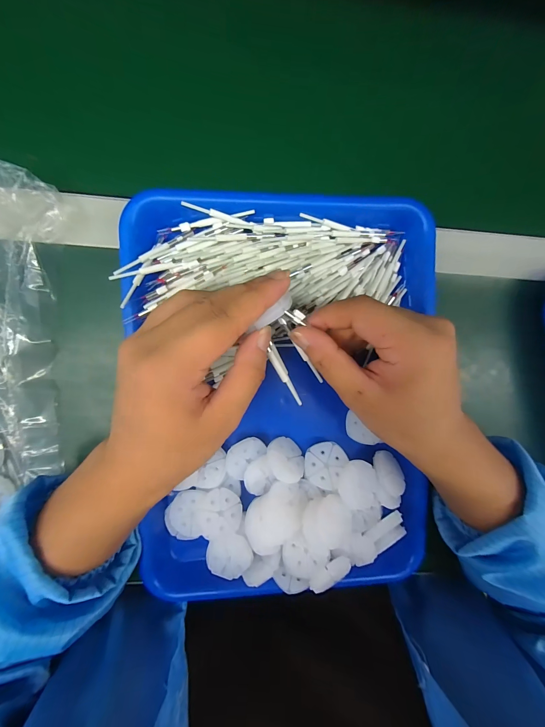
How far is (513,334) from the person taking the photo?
0.975ft

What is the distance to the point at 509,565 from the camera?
22.4cm

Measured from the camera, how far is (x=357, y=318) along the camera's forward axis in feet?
0.590

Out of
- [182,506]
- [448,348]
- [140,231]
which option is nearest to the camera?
[448,348]

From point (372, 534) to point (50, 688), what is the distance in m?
0.249

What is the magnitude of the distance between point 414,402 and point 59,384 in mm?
280

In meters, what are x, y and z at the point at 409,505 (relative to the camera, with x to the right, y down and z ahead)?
(0.123, 0.128, 0.267)

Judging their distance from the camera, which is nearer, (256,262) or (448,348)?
(448,348)

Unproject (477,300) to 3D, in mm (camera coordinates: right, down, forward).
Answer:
(198, -61, 286)

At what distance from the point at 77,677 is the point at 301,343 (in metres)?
0.273

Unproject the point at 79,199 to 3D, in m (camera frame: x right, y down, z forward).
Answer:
(-0.156, -0.133, 0.241)

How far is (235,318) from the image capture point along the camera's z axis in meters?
0.159

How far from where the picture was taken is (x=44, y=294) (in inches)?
9.51

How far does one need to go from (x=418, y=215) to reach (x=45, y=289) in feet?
1.011

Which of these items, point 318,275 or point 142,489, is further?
point 318,275

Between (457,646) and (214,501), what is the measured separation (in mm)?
222

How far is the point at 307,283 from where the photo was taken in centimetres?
25.1

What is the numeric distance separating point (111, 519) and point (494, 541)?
26.4cm

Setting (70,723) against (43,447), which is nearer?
(70,723)

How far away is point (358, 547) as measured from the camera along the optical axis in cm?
25.3

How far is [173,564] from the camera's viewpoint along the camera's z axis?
0.258m

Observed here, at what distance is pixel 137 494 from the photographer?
0.602ft

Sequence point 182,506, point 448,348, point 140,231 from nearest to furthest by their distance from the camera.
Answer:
point 448,348 → point 140,231 → point 182,506
